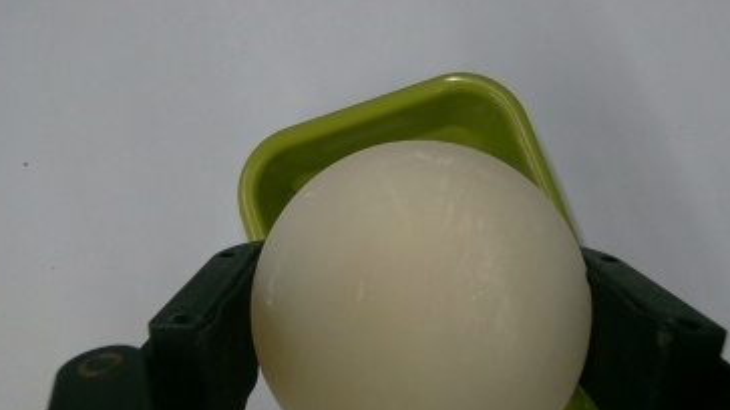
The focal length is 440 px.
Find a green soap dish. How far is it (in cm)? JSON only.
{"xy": [457, 109], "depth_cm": 14.2}
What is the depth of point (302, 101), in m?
0.177
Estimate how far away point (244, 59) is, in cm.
18.2
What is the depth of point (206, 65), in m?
0.183
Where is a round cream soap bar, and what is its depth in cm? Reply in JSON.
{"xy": [423, 292], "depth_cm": 7.0}
